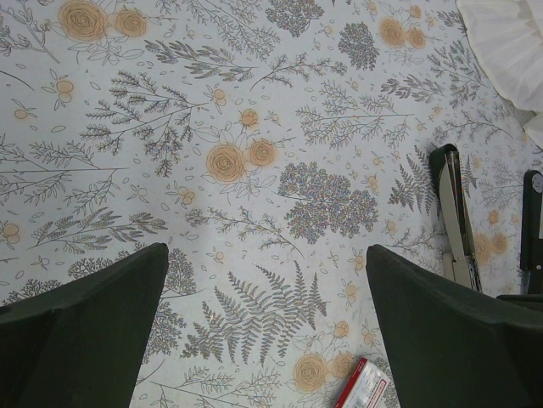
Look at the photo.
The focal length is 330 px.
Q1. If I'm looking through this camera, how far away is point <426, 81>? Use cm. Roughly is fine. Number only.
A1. 44

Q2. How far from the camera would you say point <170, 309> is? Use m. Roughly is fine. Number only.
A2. 0.31

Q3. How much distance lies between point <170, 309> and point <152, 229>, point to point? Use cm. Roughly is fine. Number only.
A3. 8

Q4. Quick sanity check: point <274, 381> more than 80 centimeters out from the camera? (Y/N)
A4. N

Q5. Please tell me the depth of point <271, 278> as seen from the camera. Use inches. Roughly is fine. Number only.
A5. 13

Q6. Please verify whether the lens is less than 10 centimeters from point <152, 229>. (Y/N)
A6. N

